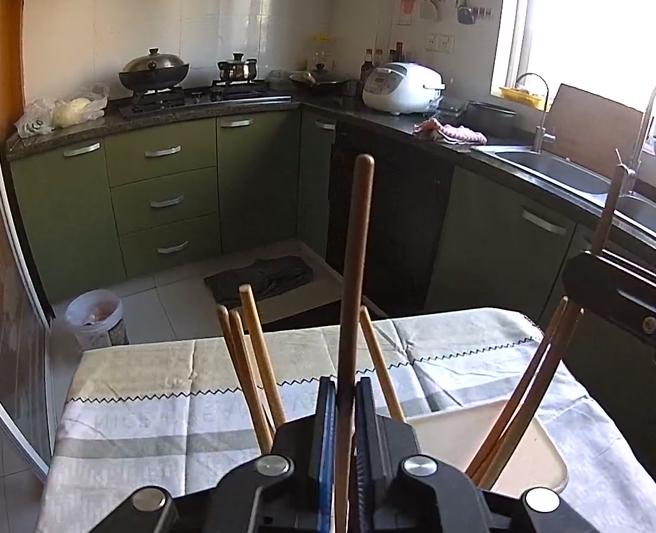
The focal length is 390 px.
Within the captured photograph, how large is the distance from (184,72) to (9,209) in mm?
925

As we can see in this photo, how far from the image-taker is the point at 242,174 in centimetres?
168.2

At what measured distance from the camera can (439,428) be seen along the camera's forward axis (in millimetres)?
182

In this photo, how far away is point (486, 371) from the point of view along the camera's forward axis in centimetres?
41.9

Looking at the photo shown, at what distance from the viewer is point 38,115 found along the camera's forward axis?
4.014 ft

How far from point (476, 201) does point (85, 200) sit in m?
1.41

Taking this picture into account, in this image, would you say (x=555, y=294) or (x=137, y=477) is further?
(x=555, y=294)

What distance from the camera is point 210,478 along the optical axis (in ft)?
0.96

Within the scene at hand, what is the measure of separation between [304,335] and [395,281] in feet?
3.31

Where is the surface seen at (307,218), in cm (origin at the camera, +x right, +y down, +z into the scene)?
(-10.0, -23.0, 187.7)

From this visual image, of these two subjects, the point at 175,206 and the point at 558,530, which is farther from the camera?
the point at 175,206

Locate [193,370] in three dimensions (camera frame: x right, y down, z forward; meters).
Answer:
(-0.148, 0.112, 0.400)

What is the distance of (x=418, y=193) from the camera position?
120.6 cm

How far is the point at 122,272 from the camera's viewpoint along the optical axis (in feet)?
5.18

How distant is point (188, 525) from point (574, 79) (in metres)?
1.71

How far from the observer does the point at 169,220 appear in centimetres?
159.5

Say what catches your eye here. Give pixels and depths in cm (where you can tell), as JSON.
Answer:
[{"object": "pale green striped cloth", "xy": [142, 419], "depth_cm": 33.7}, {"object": "upright dark wooden chopstick", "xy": [354, 284]}, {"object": "white bin", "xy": [95, 316]}]

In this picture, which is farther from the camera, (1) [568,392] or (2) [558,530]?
(1) [568,392]
